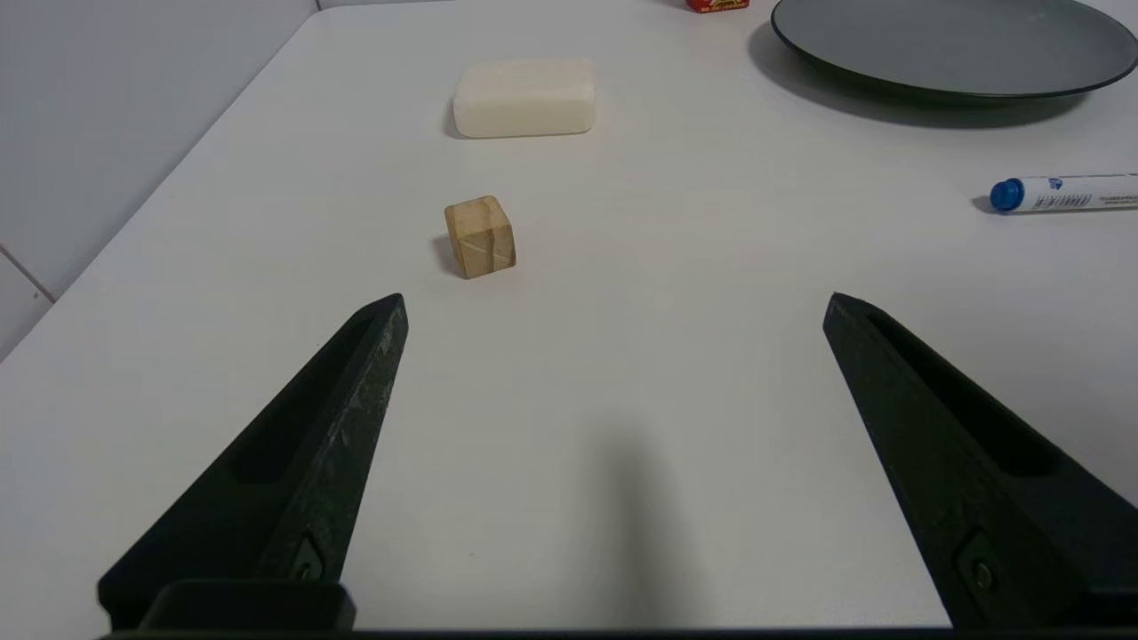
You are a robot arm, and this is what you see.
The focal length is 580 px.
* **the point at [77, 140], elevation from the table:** 4.4 cm.
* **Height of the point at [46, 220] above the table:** 2.7 cm.
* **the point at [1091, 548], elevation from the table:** 11.4 cm.
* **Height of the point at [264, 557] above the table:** 11.8 cm.
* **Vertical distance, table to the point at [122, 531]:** 0.0 cm.
